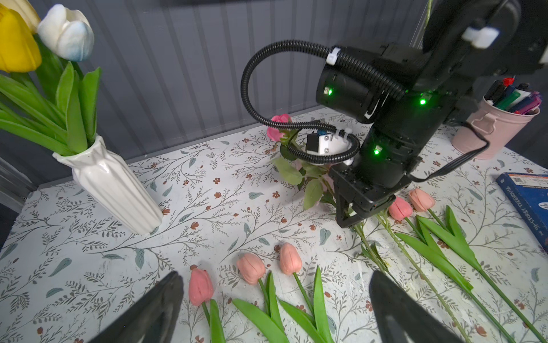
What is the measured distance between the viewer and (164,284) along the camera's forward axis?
82mm

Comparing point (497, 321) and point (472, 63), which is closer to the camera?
point (472, 63)

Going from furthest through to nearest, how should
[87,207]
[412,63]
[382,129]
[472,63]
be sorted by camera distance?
[87,207] → [382,129] → [412,63] → [472,63]

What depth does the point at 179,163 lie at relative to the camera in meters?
0.479

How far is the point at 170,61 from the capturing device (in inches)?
16.63

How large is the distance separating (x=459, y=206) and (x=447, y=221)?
6.2 cm

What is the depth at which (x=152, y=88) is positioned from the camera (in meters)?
0.442

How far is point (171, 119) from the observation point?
50.4 cm

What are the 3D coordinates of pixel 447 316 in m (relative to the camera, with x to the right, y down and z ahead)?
(0.249, 0.194, 0.274)

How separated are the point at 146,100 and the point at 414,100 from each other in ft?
1.707

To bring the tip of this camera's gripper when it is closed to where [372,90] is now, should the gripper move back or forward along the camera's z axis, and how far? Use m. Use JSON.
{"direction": "forward", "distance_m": 0.089}

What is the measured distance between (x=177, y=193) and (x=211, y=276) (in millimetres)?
192

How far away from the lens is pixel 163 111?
0.483m

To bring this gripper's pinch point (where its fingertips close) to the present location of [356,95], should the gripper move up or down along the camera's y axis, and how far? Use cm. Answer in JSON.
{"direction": "up", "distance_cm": 12.1}

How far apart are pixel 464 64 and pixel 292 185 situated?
12.86 inches

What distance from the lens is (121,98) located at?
1.414ft

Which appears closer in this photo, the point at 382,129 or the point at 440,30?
the point at 440,30

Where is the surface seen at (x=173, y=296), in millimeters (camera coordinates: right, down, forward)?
(-46, 53, 87)

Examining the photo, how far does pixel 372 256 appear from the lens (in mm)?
304

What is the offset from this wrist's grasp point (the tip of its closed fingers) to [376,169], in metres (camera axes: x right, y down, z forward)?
(0.114, -0.053, 0.118)

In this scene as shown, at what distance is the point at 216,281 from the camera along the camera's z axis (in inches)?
12.10

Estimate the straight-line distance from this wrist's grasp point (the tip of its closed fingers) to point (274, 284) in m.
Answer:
0.239

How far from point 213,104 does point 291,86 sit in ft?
0.777

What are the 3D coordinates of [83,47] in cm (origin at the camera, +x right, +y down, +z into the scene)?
(-18.4, -11.2, 18.5)

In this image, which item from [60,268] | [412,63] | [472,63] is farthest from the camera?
[60,268]

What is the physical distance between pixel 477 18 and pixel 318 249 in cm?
31.2

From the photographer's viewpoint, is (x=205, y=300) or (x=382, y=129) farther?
(x=205, y=300)
